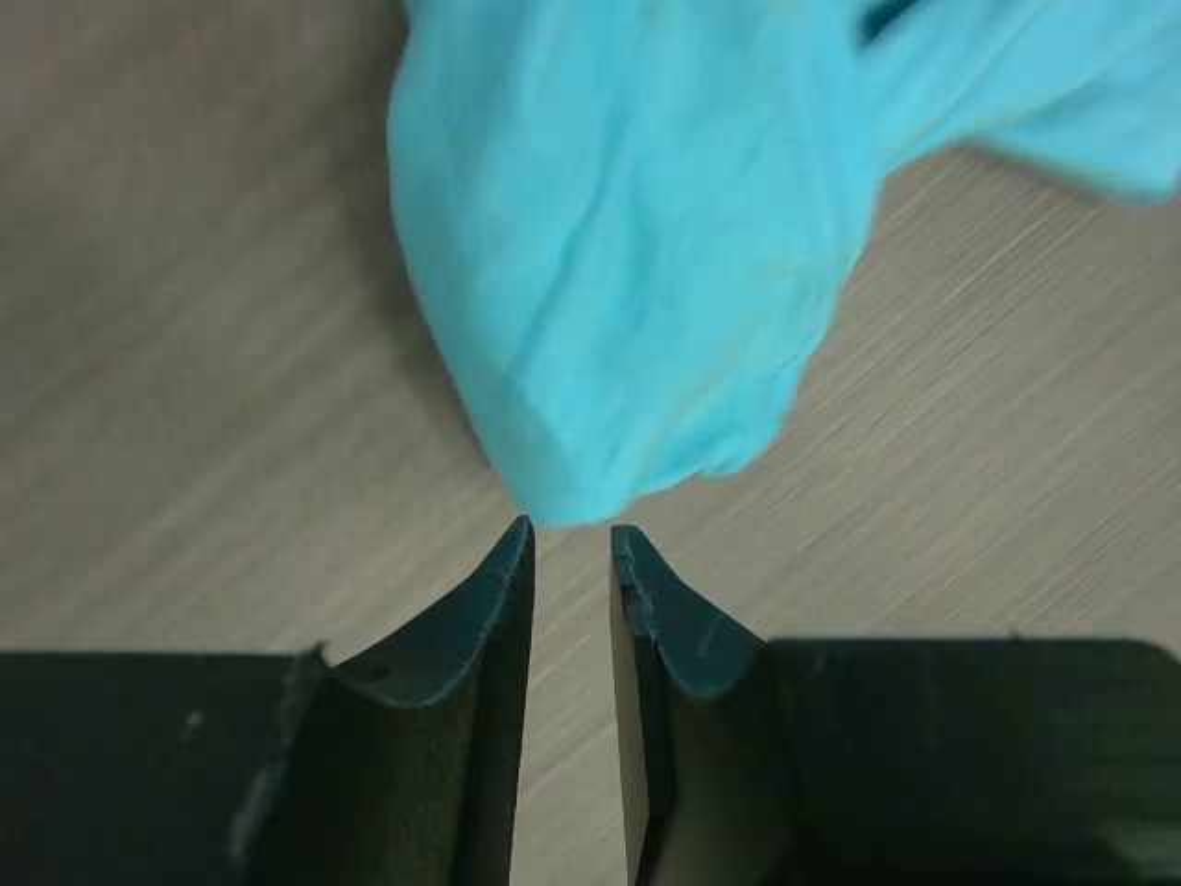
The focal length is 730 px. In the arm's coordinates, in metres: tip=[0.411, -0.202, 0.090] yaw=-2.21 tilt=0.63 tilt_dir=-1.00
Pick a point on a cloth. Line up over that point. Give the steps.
Cloth: at (637, 179)
Going straight down, the gripper lands at: (542, 480)
Error right in the picture ~ 0.021 m
Error up in the picture ~ 0.071 m
Picture right, in the arm's axes = (cos(yaw), sin(yaw)) = (cos(-2.21), sin(-2.21)) = (-0.597, -0.803)
Picture up, in the arm's axes = (-sin(yaw), cos(yaw)) = (0.803, -0.597)
Move = error right * picture right + error up * picture up = 0.021 * (-0.597, -0.803) + 0.071 * (0.803, -0.597) = (0.044, -0.059) m
Target = tip + move = (0.411, -0.202) + (0.044, -0.059) = (0.455, -0.261) m
Distance to move = sqrt(0.044**2 + (-0.059)**2) = 0.074 m
Lined up to begin with (within 0.02 m)? 0.074 >= 0.02, so no
